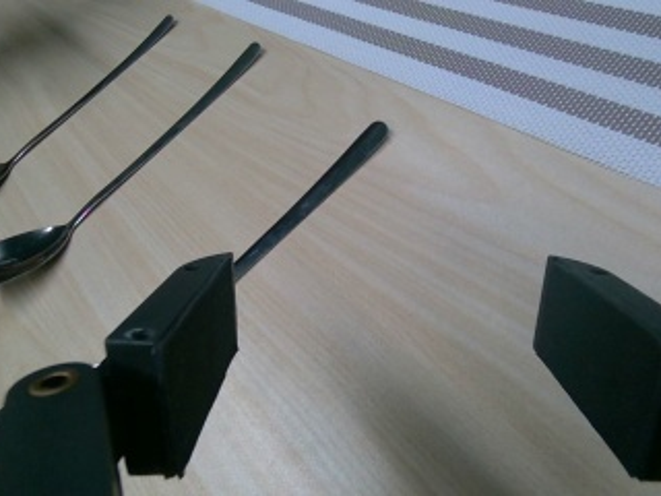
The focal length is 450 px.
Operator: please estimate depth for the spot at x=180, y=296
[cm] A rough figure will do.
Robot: approx. 8 cm
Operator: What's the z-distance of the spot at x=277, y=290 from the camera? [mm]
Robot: approx. 164 mm
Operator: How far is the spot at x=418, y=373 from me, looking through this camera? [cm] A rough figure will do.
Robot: approx. 13 cm
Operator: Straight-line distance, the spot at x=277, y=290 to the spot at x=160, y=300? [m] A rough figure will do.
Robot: approx. 0.09 m
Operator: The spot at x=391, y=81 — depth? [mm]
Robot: approx. 197 mm
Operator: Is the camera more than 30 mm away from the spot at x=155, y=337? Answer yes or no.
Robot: yes
